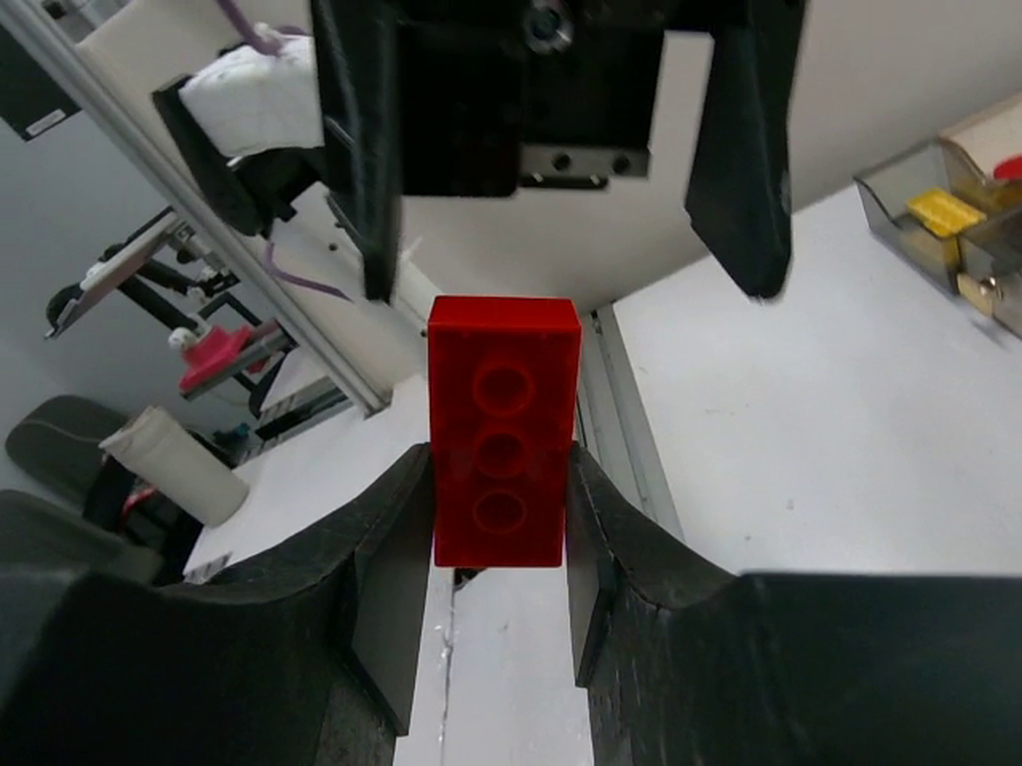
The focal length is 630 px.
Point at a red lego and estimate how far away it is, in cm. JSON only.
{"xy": [502, 351], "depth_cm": 12.9}
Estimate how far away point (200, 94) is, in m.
0.408
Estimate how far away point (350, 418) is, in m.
0.933
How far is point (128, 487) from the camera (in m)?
2.393
